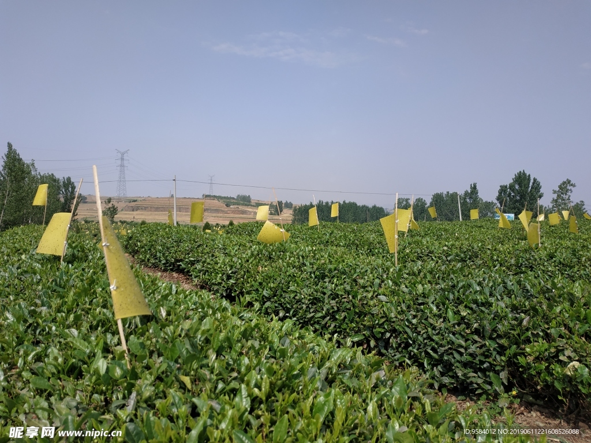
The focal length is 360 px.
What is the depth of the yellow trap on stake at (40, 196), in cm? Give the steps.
Edges: (40, 184), (39, 206)
Physical size ~ 34.3 cm
Size in pixels = sqrt((40 - 39)**2 + (206 - 184)**2) = 22 px
Depth = focal length * physical size / size in pixels = 360 * 34.3 / 22 = 561.3 cm
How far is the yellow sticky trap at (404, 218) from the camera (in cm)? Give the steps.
Edges: (404, 209), (403, 231)
Physical size ~ 37.6 cm
Size in pixels = sqrt((404 - 403)**2 + (231 - 209)**2) = 22 px
Depth = focal length * physical size / size in pixels = 360 * 37.6 / 22 = 615.3 cm
